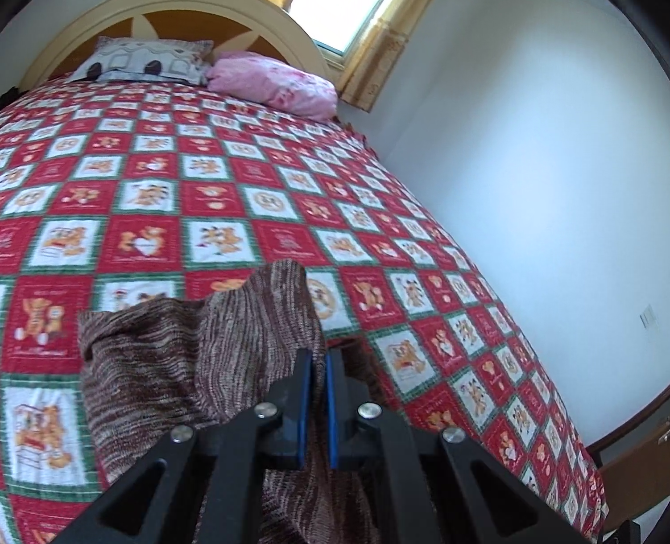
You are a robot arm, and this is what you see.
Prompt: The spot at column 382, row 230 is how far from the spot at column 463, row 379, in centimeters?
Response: approximately 32.2 cm

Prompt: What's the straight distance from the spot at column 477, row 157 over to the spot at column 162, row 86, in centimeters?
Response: approximately 167.3 cm

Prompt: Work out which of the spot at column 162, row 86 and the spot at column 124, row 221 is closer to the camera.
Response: the spot at column 124, row 221

